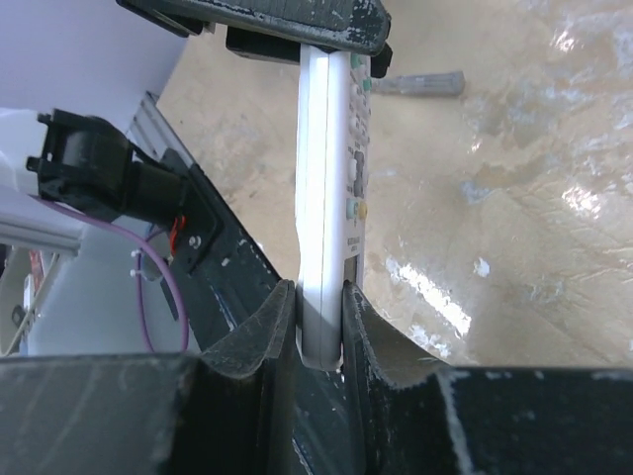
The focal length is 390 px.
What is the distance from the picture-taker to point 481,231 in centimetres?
22.3

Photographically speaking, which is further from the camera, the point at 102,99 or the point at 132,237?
the point at 102,99

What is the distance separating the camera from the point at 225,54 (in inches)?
19.49

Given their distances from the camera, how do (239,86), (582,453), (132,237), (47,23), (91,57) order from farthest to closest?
1. (91,57)
2. (47,23)
3. (239,86)
4. (132,237)
5. (582,453)

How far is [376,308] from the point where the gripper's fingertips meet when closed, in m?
0.117

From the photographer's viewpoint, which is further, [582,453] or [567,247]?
[567,247]

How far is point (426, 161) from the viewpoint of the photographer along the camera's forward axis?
10.15 inches

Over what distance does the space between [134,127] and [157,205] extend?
1.021ft

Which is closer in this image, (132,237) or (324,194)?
(324,194)

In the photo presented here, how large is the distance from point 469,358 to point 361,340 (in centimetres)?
14.7

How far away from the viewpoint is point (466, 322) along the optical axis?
217mm

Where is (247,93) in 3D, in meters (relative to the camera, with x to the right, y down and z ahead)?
(-0.086, -0.168, 0.434)

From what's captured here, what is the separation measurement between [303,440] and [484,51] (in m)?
0.284

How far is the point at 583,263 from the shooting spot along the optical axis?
18.6 centimetres

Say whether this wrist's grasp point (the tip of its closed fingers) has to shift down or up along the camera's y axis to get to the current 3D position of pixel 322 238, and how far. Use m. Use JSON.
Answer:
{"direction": "up", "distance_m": 0.019}

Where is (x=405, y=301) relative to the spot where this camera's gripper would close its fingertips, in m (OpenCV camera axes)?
(0.052, 0.018, 0.096)

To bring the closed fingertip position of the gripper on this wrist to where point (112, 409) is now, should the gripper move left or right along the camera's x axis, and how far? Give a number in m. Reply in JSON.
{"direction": "left", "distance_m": 0.016}

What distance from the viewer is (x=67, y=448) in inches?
1.17

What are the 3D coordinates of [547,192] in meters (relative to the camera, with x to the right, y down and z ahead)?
(0.118, -0.027, 0.204)

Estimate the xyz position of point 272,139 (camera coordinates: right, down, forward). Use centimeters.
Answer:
(-5.1, -10.3, 38.2)

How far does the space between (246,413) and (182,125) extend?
1.797ft

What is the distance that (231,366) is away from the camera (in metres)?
0.072

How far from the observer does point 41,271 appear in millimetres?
885

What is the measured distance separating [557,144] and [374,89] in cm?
14.6

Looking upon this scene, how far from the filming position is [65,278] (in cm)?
70.2

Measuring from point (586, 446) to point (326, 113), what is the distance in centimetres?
11.8

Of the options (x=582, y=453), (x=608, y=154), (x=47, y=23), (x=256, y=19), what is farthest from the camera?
(x=47, y=23)
